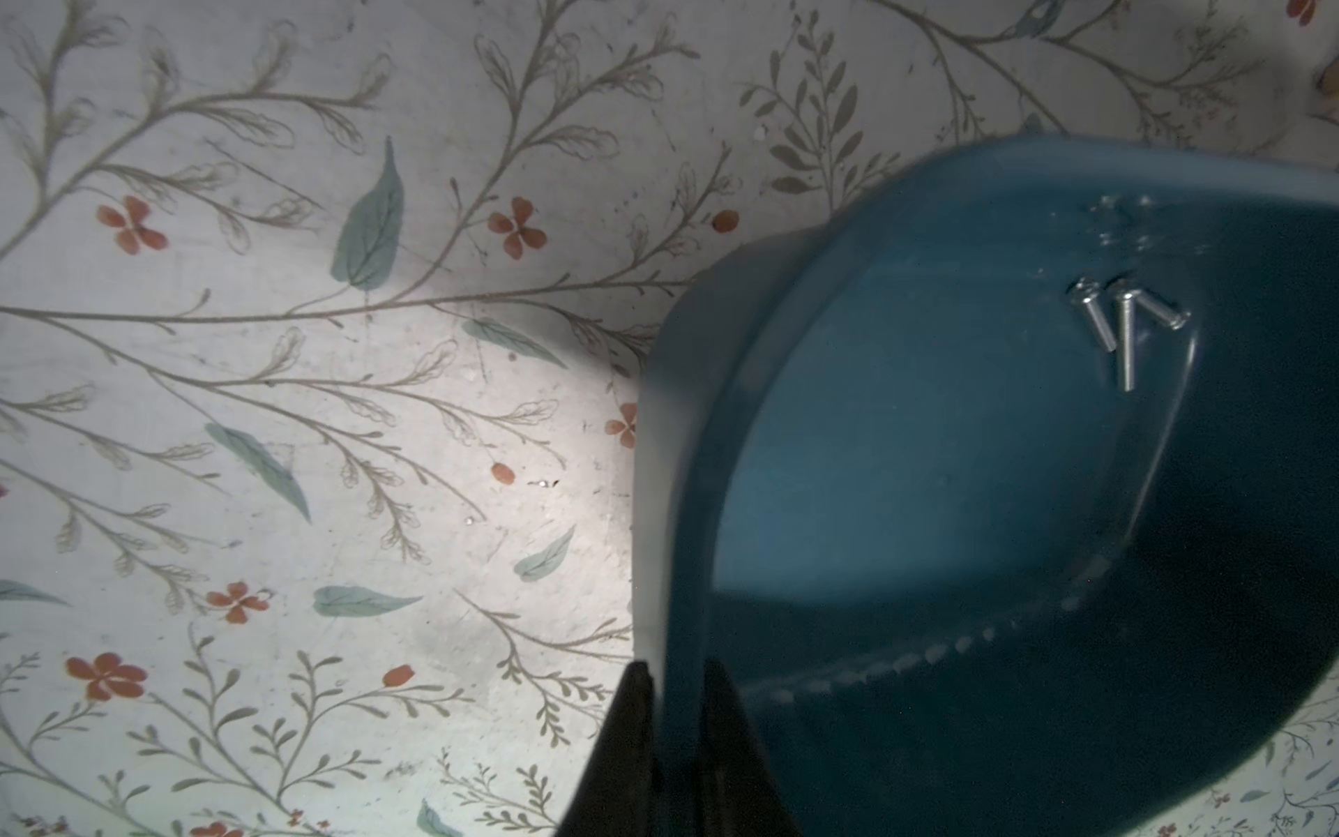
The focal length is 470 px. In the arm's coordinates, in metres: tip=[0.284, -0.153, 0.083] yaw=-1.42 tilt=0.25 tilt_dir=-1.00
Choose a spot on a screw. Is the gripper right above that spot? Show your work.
Screw: at (1085, 291)
Spot straight below the gripper: (620, 498)
Error right in the image: about 0.154 m
Error up in the image: about 0.062 m
Image right, in the arm's axes = (cos(yaw), sin(yaw)) = (cos(-1.42), sin(-1.42)) = (0.150, -0.989)
Image up, in the arm's axes = (-sin(yaw), cos(yaw)) = (0.989, 0.150)
Move = error right * image right + error up * image up = 0.154 * (0.150, -0.989) + 0.062 * (0.989, 0.150) = (0.084, -0.143) m
New position = tip + move = (0.284, -0.153) + (0.084, -0.143) = (0.368, -0.296) m
Distance to move = sqrt(0.084^2 + (-0.143)^2) = 0.166 m
Lined up (within 0.02 m)? 0.166 >= 0.02, so no
